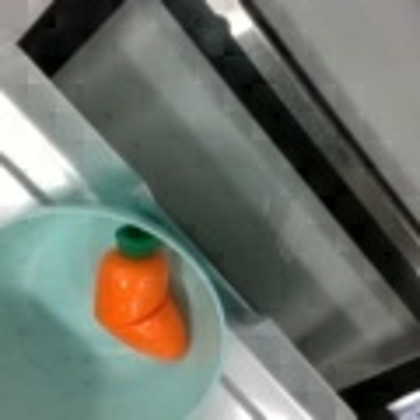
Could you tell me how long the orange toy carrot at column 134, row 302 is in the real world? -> about 0.063 m
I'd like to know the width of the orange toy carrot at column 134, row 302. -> about 0.036 m
